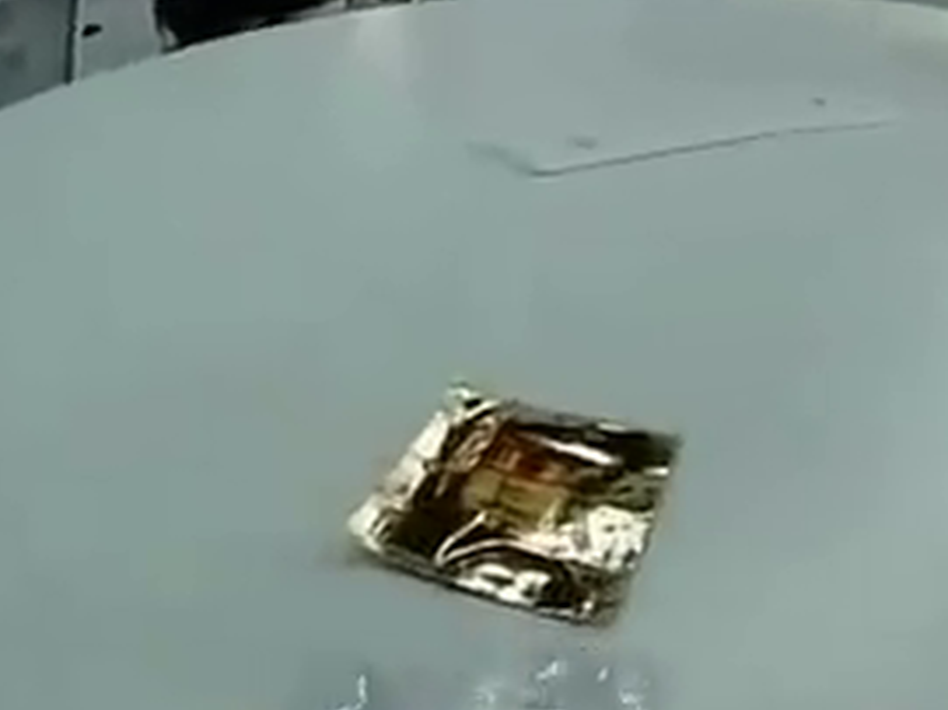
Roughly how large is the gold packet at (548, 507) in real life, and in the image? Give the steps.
True size ≈ 6.4 cm
Edges: (402, 462), (649, 538)
Size in the image = √((649 − 402)² + (538 − 462)²) = 258 px
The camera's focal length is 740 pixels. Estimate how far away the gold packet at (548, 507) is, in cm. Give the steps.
Depth = focal length × true size / size in the image = 740 × 6.4 / 258 = 18.4 cm
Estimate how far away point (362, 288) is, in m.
0.253
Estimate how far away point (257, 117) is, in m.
0.430
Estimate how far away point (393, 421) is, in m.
0.199
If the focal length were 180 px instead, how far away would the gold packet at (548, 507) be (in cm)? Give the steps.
Depth = focal length × true size / size in the image = 180 × 6.4 / 258 = 4.5 cm
